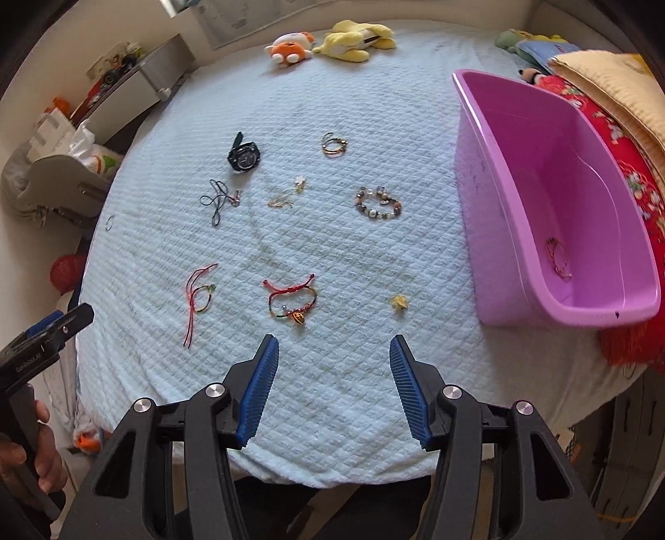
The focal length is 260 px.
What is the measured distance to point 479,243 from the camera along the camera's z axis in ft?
0.93

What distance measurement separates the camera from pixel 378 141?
43.1 centimetres

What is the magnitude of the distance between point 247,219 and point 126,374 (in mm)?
415

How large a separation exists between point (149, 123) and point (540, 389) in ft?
4.54

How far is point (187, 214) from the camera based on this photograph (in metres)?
0.46

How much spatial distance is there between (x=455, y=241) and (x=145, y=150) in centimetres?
95.7

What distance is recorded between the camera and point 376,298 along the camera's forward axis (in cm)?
34.8

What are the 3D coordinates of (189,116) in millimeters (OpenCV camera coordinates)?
(-482, -557, 610)

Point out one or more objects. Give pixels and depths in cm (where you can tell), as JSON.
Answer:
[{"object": "ring bracelet", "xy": [333, 144]}, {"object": "black watch", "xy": [244, 157], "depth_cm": 44.2}, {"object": "pink tub", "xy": [511, 308], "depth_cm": 20.2}, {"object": "red bracelet", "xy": [557, 258]}, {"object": "black cord", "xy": [218, 202]}, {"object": "beaded bracelet", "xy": [378, 204]}]

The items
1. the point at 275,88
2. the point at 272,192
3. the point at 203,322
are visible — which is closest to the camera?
the point at 203,322

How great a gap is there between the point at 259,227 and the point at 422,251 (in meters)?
0.26

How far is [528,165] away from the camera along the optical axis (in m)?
0.35

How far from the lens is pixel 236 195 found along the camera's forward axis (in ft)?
1.46

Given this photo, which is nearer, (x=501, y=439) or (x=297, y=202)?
(x=501, y=439)

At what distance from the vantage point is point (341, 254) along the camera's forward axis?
37.2cm

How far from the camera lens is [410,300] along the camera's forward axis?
33.6cm

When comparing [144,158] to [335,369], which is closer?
[335,369]

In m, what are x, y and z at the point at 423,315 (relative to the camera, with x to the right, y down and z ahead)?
(0.119, 0.043, 0.327)
